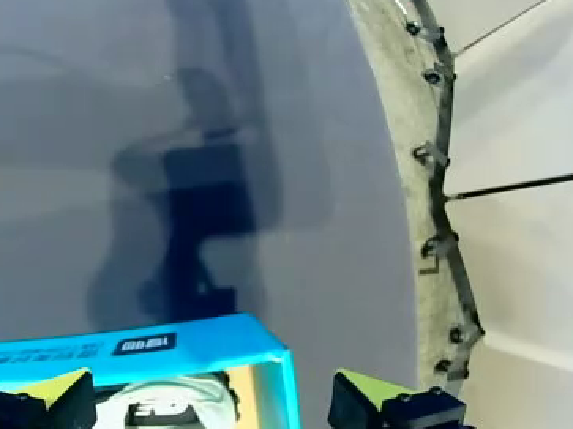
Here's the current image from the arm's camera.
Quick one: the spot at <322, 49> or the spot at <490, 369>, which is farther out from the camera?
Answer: the spot at <490, 369>
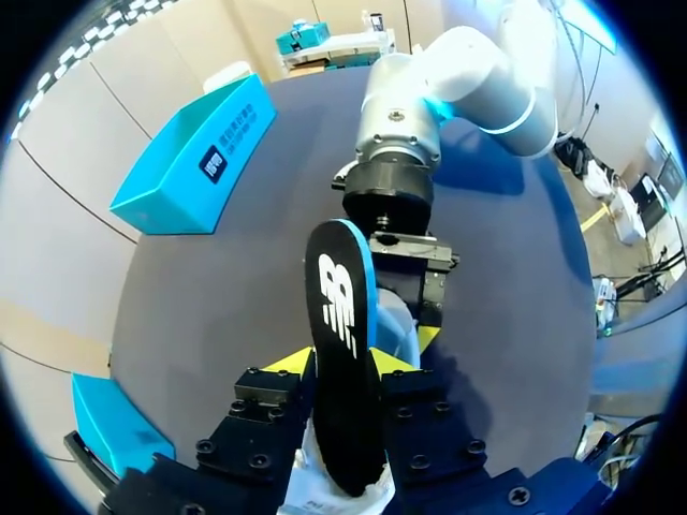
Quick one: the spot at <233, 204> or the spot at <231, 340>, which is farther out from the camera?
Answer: the spot at <233, 204>
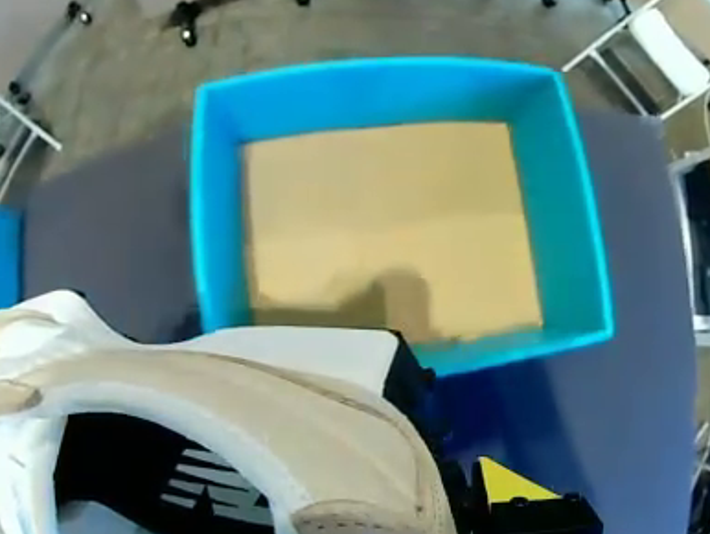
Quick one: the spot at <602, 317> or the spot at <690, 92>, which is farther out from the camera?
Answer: the spot at <690, 92>
